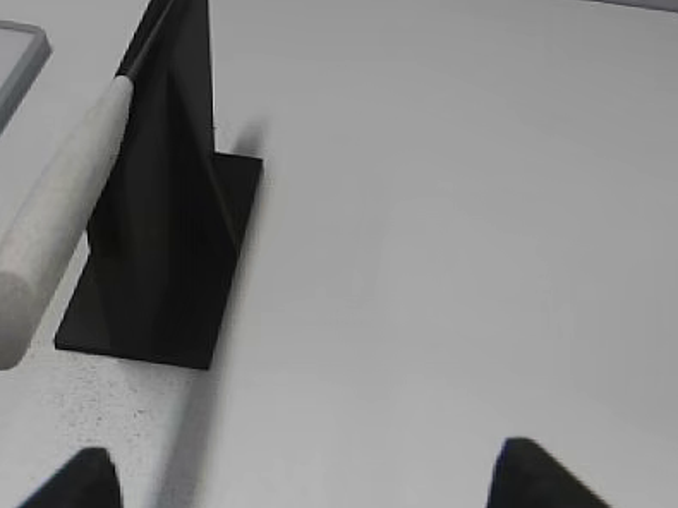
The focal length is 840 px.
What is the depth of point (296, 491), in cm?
38.5
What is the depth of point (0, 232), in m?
0.470
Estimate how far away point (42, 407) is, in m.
0.402
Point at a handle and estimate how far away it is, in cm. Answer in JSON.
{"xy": [54, 220], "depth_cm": 27.3}
